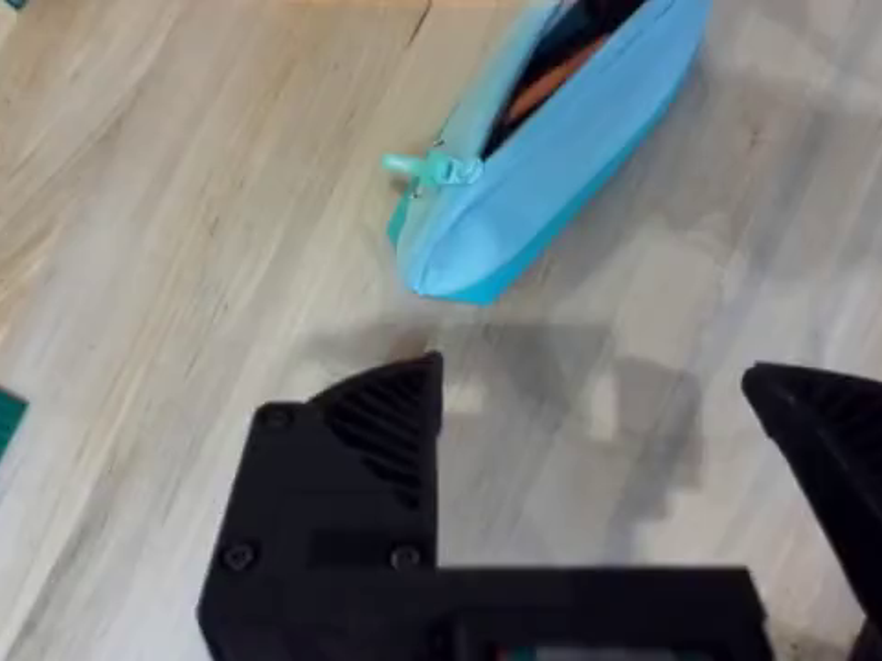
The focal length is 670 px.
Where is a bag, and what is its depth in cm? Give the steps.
Location: (568, 156)
Edges: (482, 70), (602, 184)
Size in pixels = √((602 - 482)² + (184 - 70)²) = 166 px
Real size ≈ 8.6 cm
Distance from the camera = focal length · real size / size in pixels = 670 · 8.6 / 166 = 34.7 cm
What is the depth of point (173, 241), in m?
0.40
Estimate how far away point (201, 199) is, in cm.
40.1
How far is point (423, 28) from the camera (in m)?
0.41
